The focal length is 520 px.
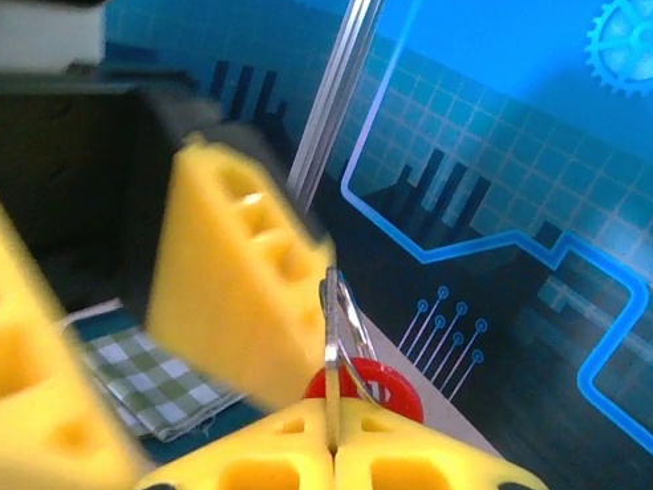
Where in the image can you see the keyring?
(366, 377)

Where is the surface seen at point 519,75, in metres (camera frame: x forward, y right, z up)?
(0.657, 0.247, 0.217)

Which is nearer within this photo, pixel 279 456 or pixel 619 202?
pixel 279 456

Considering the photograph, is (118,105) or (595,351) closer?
(118,105)

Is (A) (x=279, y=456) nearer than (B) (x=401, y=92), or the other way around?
(A) (x=279, y=456)

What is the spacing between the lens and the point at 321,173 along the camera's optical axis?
93.7 cm

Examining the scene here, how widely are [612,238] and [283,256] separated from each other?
572 millimetres

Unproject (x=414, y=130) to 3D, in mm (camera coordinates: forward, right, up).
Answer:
(783, 133, 173)

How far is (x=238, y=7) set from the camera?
0.712 m

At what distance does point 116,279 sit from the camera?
150mm

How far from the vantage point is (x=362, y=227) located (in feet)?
2.840

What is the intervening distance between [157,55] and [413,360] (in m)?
0.566

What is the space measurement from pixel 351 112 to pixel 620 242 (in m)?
0.473

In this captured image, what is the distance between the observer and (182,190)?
0.122m

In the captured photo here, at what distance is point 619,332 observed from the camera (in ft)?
1.899

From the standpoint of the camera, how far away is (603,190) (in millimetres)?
589

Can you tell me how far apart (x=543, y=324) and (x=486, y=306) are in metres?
0.080

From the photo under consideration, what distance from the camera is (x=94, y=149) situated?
12.5 cm
